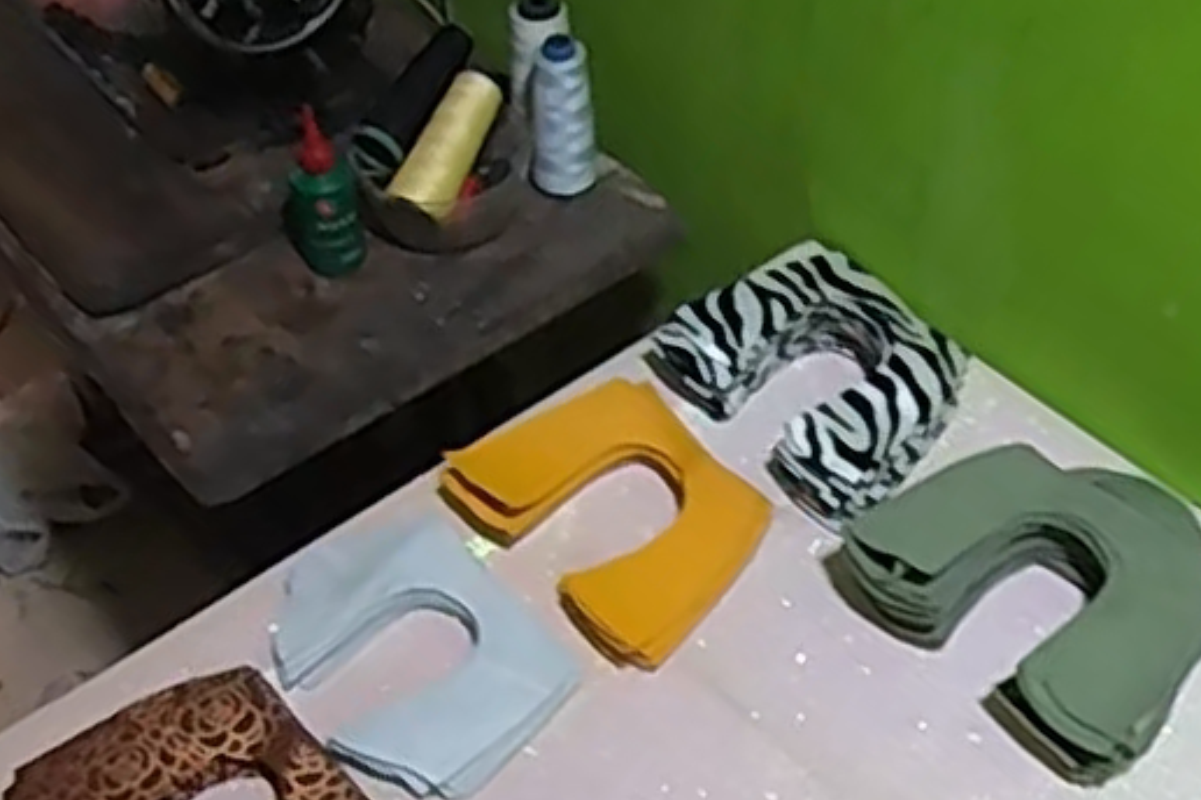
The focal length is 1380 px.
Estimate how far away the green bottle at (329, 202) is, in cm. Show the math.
Edge pixels: (305, 106), (336, 277)
True span ≈ 11.3 cm
Span in pixels = √((336 − 305)² + (277 − 106)²) = 174 px
Depth = focal length × true span ÷ span in pixels = 1380 × 11.3 ÷ 174 = 89.6 cm
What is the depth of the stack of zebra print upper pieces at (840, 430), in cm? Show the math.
Edge pixels: (692, 299), (904, 486)
True span ≈ 16.7 cm
Span in pixels = √((904 − 692)² + (486 − 299)²) = 283 px
Depth = focal length × true span ÷ span in pixels = 1380 × 16.7 ÷ 283 = 81.4 cm
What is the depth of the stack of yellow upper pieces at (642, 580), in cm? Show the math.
Edge pixels: (479, 438), (685, 641)
True span ≈ 16.0 cm
Span in pixels = √((685 − 479)² + (641 − 438)²) = 289 px
Depth = focal length × true span ÷ span in pixels = 1380 × 16.0 ÷ 289 = 76.4 cm
